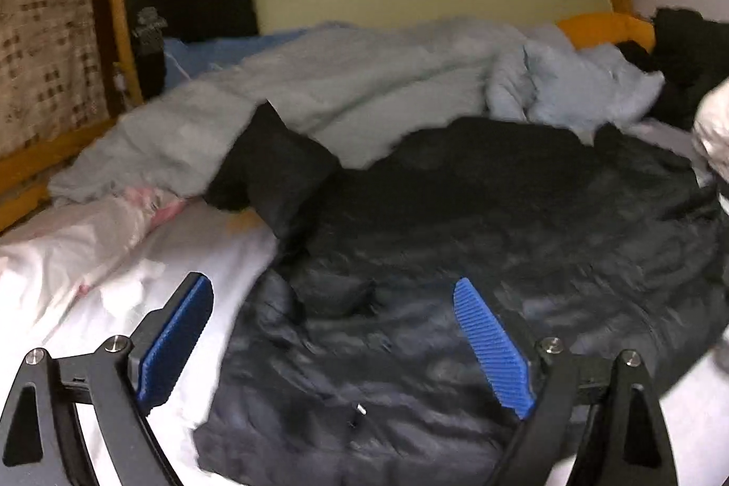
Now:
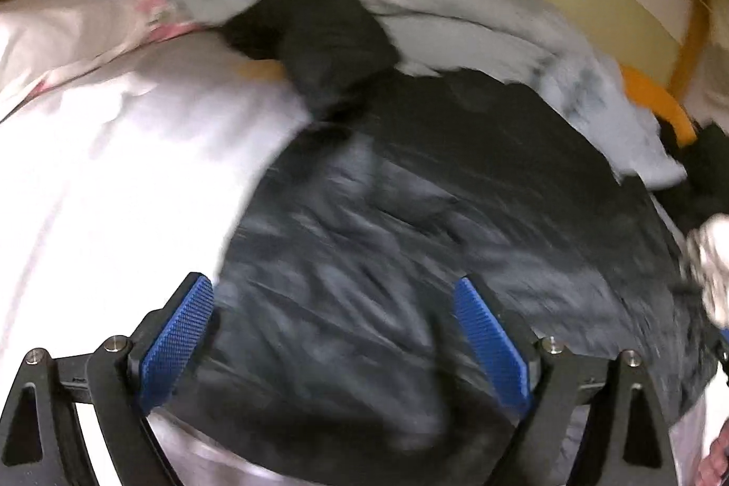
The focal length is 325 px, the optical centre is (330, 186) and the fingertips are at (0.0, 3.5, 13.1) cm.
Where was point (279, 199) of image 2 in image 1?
[252, 323]
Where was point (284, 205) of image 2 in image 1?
[253, 329]
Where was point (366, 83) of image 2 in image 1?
[313, 201]
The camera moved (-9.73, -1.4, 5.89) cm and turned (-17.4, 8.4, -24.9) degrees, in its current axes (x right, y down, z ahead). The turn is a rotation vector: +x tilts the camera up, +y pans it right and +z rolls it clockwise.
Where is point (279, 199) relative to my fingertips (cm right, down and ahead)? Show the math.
In image 1: (252, 323)
Lens distortion: too large to triangulate
Estimated depth ≈ 19.3 cm
Right of the camera = (x - centre x) · depth / focal length = (279 - 330) · 19.3 / 325 = -3.0 cm
Down from the camera = (y - centre y) · depth / focal length = (199 - 186) · 19.3 / 325 = 0.8 cm
Offset = (right, down, depth) - fingertips = (-3.0, 0.8, 19.3) - (0.0, 3.5, 13.1) = (-3.0, -2.7, 6.2) cm
Between the fingers? no
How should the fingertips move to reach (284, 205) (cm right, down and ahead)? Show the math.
In image 1: (253, 329)
Lens distortion: too large to triangulate
Estimated depth ≈ 19.1 cm
Right of the camera = (x - centre x) · depth / focal length = (284 - 330) · 19.1 / 325 = -2.7 cm
Down from the camera = (y - centre y) · depth / focal length = (205 - 186) · 19.1 / 325 = 1.1 cm
Offset = (right, down, depth) - fingertips = (-2.7, 1.1, 19.1) - (0.0, 3.5, 13.1) = (-2.7, -2.4, 6.0) cm
Between the fingers? no
